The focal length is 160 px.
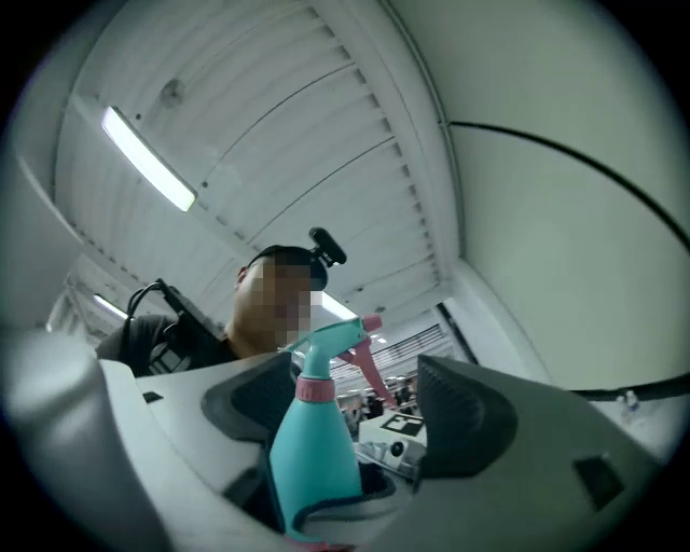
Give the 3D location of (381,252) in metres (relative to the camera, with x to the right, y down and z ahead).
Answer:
(0.447, -0.340, 2.224)

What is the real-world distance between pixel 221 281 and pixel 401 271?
2.731 meters

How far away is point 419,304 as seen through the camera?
10.373 feet

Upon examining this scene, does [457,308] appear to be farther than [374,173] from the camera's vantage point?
Yes

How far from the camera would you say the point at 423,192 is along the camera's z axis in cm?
153.3

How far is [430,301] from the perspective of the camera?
308.2cm

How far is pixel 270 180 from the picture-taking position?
1312 millimetres

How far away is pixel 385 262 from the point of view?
236.6 centimetres

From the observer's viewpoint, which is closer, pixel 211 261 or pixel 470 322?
pixel 211 261

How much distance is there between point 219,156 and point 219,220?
66.6cm

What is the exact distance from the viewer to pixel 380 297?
294.9 cm

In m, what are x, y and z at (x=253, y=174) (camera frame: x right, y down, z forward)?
(-0.882, -0.957, 1.231)

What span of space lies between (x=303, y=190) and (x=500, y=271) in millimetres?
2203

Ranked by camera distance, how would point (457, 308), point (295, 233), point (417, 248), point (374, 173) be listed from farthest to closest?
point (457, 308)
point (417, 248)
point (295, 233)
point (374, 173)

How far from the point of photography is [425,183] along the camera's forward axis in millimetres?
1367

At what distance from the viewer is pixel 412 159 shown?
50.11 inches

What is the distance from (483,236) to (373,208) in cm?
123.7

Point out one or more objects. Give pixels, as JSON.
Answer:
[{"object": "bottle", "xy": [314, 453]}]
